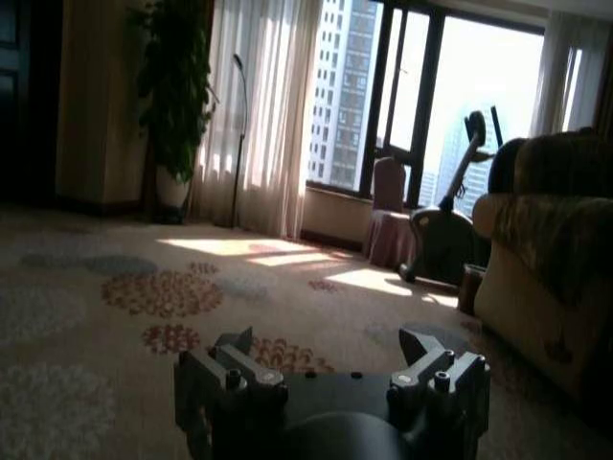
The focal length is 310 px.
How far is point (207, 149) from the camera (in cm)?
355.6
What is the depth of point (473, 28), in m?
3.660
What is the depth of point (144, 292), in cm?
151.7
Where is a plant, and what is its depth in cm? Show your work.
Position in the image: (173, 76)
Endpoints: (139, 94), (210, 88)
Span in the image = sqrt((210 - 139)^2 + (94 - 88)^2) = 71 px
Physical span ≈ 64.3 cm
Depth = focal length * physical span / span in the image = 310 * 64.3 / 71 = 280.7 cm
